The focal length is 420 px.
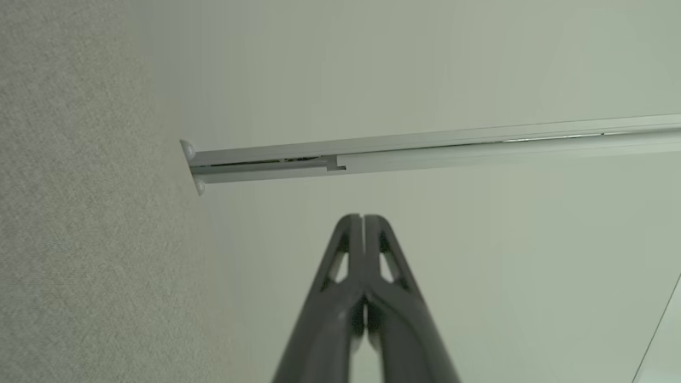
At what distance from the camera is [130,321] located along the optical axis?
0.267 m

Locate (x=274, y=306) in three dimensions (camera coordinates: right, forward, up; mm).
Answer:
(-147, 952, -260)

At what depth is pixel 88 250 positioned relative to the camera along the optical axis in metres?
0.236

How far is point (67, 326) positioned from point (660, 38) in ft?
2.758

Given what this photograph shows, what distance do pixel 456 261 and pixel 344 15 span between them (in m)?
0.544

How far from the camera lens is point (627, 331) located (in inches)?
39.27

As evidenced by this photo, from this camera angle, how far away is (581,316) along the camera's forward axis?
97.1 centimetres

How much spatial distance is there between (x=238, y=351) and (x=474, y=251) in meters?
0.564

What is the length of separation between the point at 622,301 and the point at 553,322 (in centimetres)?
16.9

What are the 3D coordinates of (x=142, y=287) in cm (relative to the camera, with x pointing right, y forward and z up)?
(-13.1, 28.6, -6.4)

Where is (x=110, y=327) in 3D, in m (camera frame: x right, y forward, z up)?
(-0.131, 0.246, -0.078)

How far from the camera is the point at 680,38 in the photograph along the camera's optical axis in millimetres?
634

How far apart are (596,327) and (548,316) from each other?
5.63 inches

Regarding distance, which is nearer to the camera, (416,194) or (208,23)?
(208,23)

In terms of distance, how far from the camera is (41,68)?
0.723 ft

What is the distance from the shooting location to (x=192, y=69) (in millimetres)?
685

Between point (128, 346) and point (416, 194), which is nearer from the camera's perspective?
point (128, 346)

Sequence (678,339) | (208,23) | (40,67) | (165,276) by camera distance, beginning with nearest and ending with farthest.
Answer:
(40,67), (165,276), (208,23), (678,339)

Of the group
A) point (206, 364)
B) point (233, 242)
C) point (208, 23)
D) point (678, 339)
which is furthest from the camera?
point (678, 339)

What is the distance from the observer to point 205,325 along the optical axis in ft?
1.277

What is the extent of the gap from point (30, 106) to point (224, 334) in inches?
11.65

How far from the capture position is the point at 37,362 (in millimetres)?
191

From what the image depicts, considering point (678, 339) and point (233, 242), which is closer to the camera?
point (233, 242)
